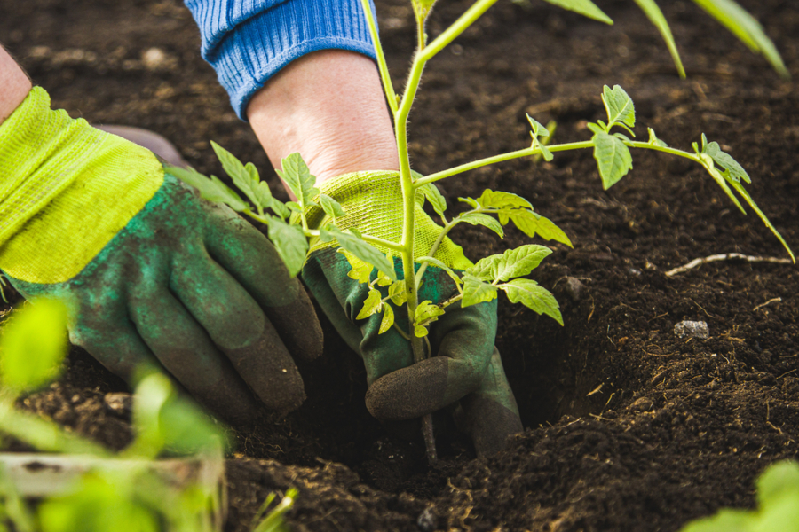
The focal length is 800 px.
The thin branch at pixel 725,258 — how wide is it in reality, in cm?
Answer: 0.5 cm
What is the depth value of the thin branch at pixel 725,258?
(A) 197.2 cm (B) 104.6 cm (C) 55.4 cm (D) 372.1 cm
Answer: C
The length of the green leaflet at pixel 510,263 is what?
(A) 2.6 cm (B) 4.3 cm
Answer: B
